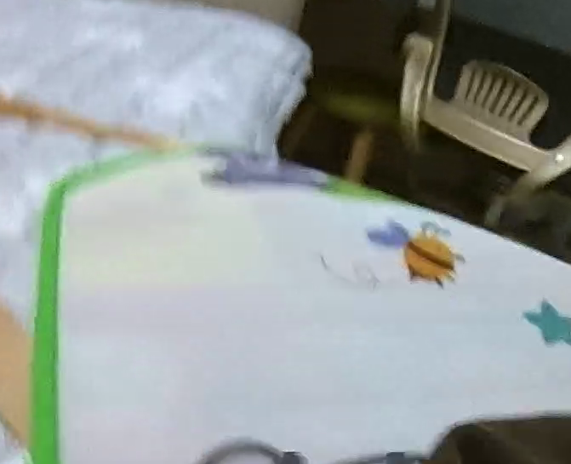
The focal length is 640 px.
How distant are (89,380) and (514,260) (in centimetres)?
31.2

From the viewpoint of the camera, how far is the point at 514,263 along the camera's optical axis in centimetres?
44.3

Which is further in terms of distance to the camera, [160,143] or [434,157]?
[434,157]

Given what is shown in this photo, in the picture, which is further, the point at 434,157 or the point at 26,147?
the point at 434,157

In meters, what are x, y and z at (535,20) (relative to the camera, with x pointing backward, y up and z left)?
(-1.147, 0.429, -0.478)

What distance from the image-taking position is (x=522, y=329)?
37.4cm

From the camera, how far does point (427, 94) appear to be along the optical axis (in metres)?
1.209

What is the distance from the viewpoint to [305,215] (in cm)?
43.3

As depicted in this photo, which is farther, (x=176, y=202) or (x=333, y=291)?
(x=176, y=202)

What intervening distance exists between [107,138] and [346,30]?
3.476 feet

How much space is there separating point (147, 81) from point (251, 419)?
1.734 feet

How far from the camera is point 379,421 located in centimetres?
28.2

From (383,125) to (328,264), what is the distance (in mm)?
1171

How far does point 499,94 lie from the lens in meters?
1.136

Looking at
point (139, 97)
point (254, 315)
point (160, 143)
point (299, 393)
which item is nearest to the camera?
point (299, 393)

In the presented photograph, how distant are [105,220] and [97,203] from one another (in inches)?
0.96

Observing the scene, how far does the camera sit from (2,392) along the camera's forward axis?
10.06 inches

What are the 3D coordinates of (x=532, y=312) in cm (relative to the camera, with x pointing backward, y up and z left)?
(-39.4, -5.0, -16.1)

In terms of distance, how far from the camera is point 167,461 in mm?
239

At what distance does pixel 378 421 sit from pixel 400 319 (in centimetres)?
8.6

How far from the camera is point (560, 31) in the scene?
44.69 inches

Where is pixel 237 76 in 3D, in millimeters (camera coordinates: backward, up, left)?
(-776, 193, 60)

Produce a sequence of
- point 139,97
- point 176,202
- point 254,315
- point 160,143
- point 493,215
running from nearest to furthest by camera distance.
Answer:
point 254,315 < point 176,202 < point 160,143 < point 139,97 < point 493,215
